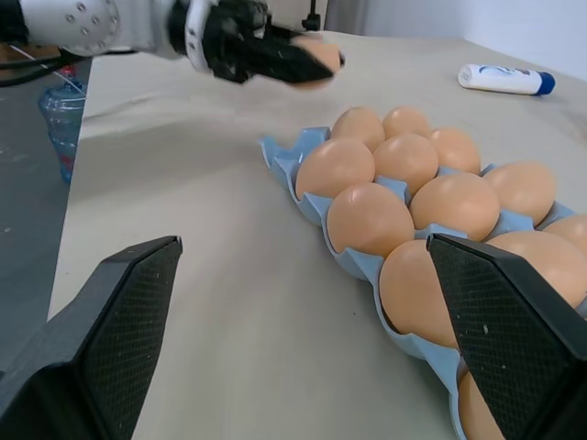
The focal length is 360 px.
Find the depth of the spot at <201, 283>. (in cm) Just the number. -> 18.5
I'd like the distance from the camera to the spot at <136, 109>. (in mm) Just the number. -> 348
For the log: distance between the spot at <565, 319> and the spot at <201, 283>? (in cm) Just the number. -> 15.5
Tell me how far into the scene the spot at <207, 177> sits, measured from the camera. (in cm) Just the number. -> 26.4
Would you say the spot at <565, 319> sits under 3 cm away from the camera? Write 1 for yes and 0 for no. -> 0
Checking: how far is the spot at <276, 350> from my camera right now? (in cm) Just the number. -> 15.8
